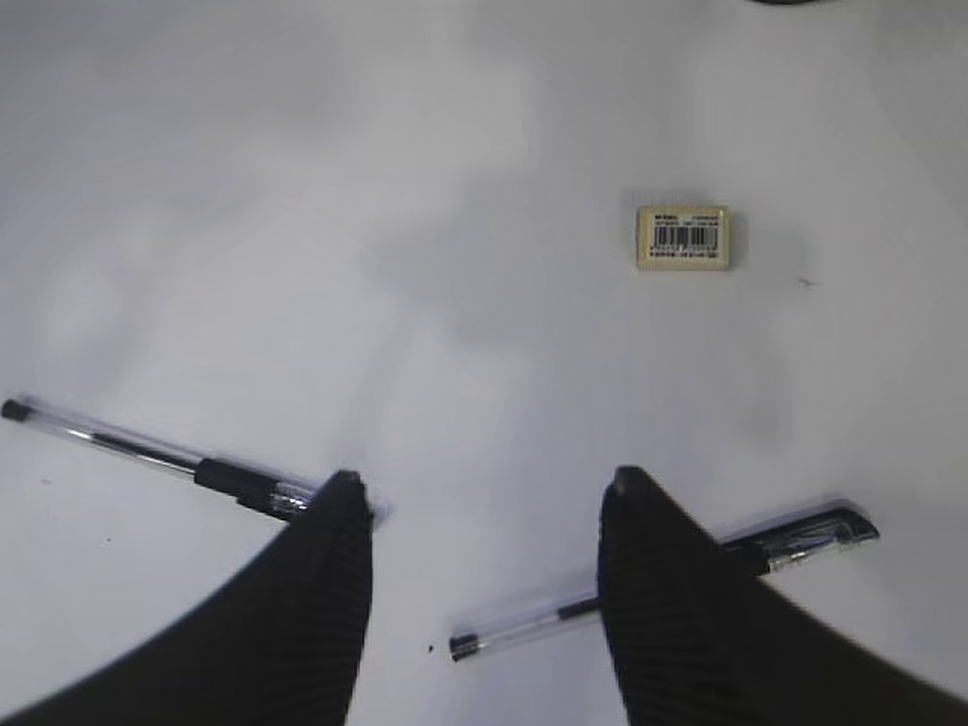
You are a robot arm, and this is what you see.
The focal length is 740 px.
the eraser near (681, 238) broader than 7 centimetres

nope

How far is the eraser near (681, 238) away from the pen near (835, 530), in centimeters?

11.4 centimetres

